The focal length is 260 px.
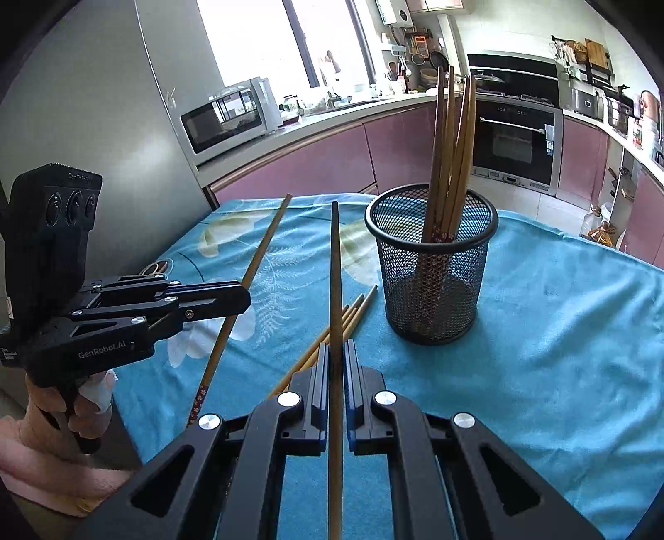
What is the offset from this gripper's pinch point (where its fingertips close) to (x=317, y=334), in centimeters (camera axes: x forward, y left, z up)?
(9.5, 1.6, -0.5)

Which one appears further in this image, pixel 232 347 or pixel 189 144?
pixel 189 144

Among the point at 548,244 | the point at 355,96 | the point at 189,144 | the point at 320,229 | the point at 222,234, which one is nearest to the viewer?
the point at 548,244

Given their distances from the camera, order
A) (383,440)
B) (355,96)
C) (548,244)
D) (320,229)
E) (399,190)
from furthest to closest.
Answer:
(355,96) → (320,229) → (548,244) → (399,190) → (383,440)

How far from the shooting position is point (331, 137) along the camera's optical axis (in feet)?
2.827

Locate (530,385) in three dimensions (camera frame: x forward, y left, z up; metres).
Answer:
(0.134, -0.144, -0.071)

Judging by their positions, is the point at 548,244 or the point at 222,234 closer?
the point at 548,244

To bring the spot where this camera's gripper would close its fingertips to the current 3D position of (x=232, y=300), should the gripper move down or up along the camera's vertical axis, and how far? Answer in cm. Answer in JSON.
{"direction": "up", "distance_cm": 2.9}

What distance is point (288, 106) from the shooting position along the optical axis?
4.000ft

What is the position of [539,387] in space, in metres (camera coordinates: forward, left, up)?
(0.130, -0.150, -0.073)

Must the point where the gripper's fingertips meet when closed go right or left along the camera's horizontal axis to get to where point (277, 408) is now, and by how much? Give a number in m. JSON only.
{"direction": "left", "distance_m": 0.019}

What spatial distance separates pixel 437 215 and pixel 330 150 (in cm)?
85.9

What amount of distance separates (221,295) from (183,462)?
102mm

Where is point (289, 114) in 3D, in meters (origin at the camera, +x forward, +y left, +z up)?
(1.085, 0.225, 0.895)

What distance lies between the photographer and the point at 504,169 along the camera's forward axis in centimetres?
165.6

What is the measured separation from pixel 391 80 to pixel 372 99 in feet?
1.488

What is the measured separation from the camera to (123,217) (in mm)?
404

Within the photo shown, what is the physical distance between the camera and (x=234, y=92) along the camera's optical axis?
2.165ft

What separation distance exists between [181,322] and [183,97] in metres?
1.282

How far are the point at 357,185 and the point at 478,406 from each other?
3.485 ft

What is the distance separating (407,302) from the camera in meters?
0.172

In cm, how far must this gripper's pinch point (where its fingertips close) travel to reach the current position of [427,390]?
8.1

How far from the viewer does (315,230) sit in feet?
1.148

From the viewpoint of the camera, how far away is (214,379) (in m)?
0.212

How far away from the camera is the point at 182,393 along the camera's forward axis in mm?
205

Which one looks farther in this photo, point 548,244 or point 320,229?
point 320,229

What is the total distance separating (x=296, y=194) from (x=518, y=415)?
88.0cm
